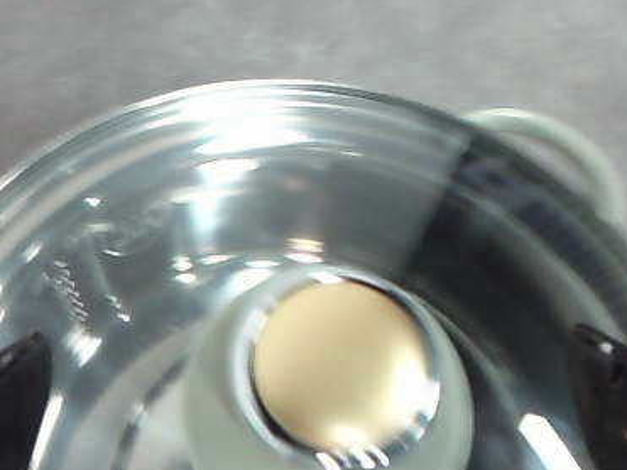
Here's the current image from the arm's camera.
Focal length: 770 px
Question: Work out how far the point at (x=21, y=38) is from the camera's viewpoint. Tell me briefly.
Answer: 44 centimetres from the camera.

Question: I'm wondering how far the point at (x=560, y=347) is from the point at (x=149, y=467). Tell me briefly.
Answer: About 16 centimetres apart.

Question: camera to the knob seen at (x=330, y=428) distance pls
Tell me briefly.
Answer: It's about 17 centimetres away.

